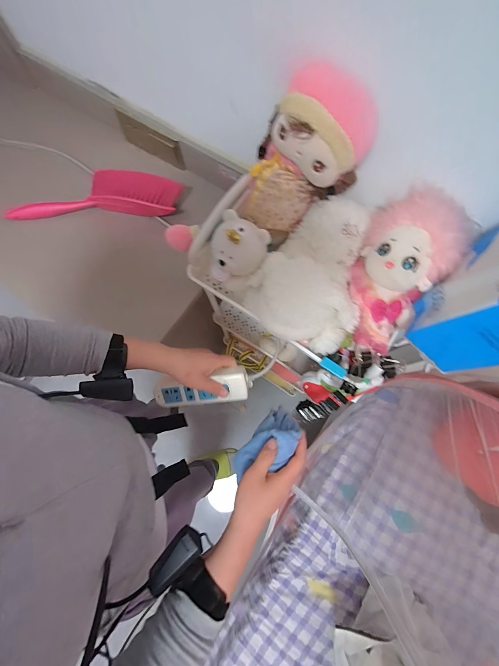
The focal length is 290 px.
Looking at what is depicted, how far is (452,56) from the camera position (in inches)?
20.83

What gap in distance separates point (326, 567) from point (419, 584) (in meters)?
0.204

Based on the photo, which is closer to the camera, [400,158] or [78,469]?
[78,469]

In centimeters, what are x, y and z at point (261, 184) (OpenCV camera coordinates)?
(1.9, -24.0, 46.9)

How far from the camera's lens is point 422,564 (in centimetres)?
65.1

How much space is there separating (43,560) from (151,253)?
0.661 m

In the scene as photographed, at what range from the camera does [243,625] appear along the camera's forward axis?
0.693 meters

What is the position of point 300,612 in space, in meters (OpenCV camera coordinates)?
(0.119, 0.649, 0.675)

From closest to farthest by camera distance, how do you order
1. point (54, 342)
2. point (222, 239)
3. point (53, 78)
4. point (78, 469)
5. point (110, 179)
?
point (78, 469) < point (54, 342) < point (222, 239) < point (110, 179) < point (53, 78)

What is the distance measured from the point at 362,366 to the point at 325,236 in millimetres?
206

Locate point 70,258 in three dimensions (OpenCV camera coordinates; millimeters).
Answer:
(-446, -187, 725)

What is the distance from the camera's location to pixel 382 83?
0.563 metres

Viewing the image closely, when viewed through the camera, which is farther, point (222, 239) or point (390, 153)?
point (390, 153)

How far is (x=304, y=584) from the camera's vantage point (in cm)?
69.5

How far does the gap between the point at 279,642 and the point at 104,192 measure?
3.495ft

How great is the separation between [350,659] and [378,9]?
111.3 cm

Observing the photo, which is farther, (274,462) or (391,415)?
(391,415)

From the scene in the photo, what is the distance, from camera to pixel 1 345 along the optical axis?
12.75 inches

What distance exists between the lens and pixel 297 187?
1.457 ft

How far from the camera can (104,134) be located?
0.741 meters

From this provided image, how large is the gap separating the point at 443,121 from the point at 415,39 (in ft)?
0.667

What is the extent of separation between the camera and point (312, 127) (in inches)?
13.71

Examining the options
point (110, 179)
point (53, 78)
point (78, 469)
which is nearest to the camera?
point (78, 469)
